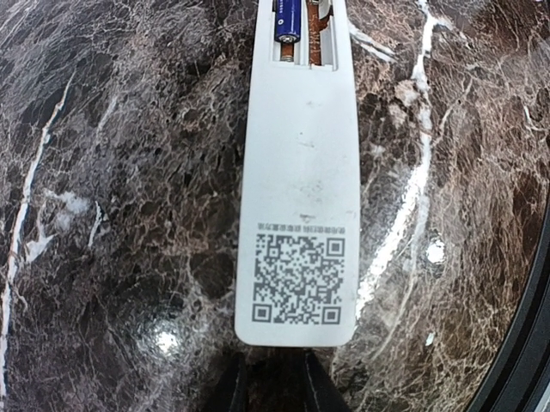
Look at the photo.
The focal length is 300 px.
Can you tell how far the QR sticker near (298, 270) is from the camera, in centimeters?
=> ~8.0 centimeters
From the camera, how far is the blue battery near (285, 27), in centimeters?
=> ~9.5 centimeters
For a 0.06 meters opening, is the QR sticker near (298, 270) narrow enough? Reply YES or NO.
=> YES
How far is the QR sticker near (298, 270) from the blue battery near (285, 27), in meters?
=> ~0.085 meters
